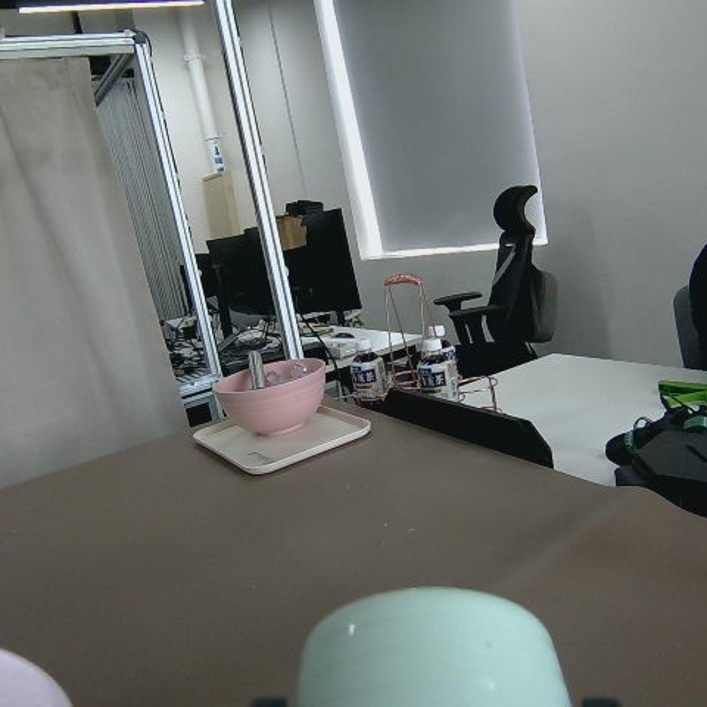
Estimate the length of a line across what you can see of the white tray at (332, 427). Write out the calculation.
Real size ≈ 27.0 cm
Edge pixels: (213, 451), (369, 427)
Size in pixels = √((369 - 213)² + (451 - 427)²) = 158 px
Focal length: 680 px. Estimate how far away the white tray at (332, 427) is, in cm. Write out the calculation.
Distance = focal length × real size / size in pixels = 680 × 27.0 / 158 = 116.2 cm
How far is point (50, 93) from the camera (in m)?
1.739
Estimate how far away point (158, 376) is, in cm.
188.9
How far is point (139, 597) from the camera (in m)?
0.711
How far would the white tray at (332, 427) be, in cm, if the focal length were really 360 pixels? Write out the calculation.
Distance = focal length × real size / size in pixels = 360 × 27.0 / 158 = 61.5 cm
